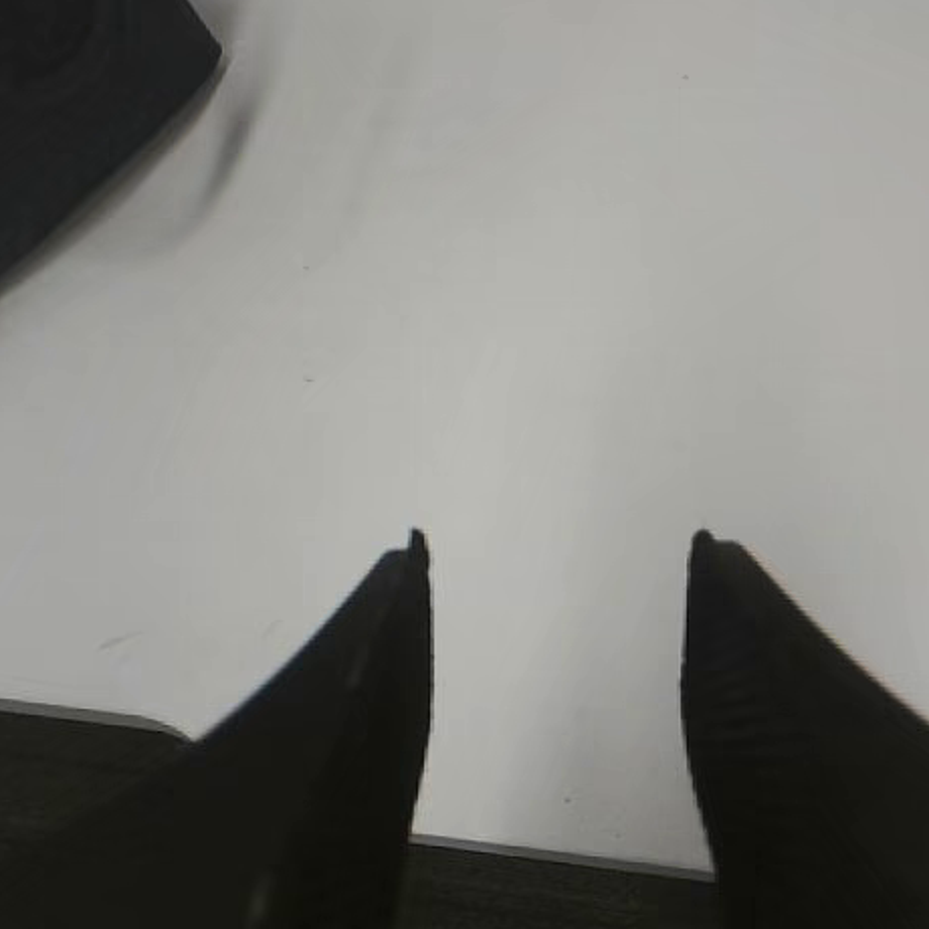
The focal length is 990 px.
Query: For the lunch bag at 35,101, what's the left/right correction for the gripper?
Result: 0.201 meters to the left.
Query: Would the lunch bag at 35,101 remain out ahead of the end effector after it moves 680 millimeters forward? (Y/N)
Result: N.
